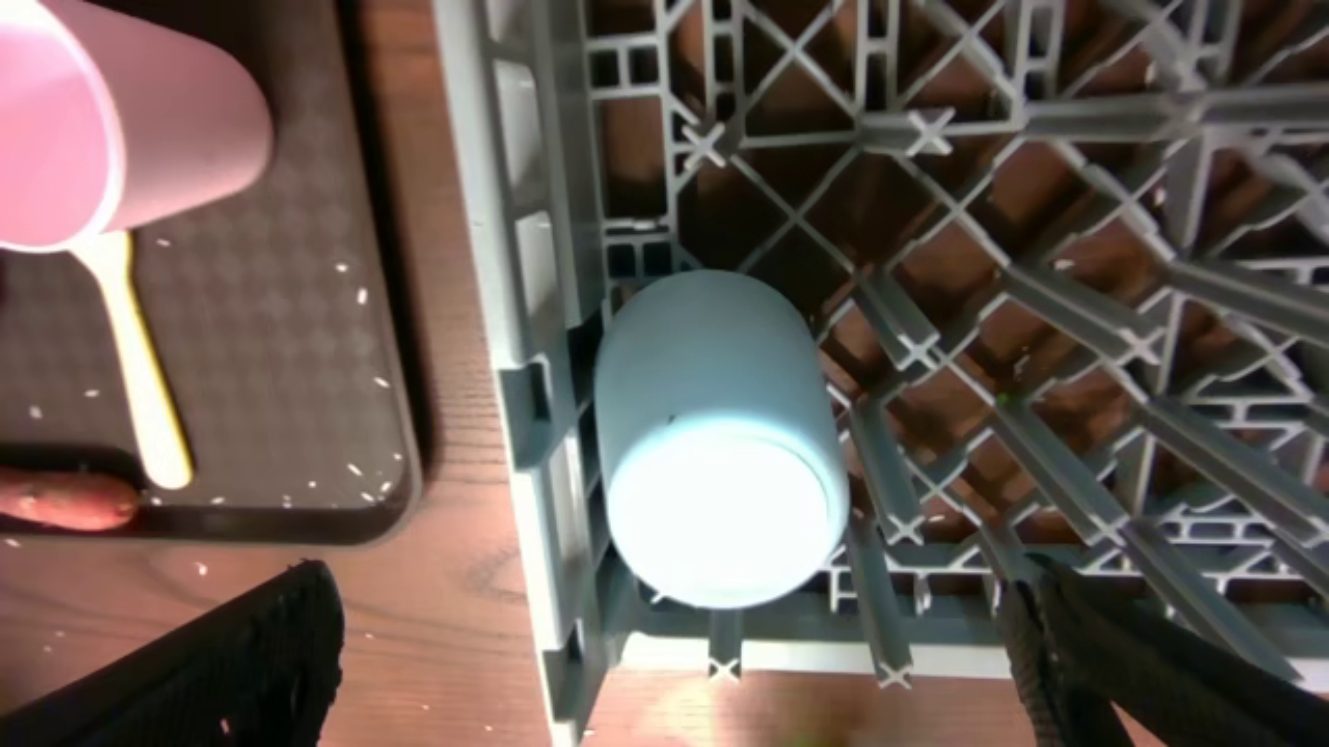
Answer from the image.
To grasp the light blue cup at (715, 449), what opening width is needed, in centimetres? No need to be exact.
6
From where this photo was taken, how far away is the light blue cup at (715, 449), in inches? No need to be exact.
6
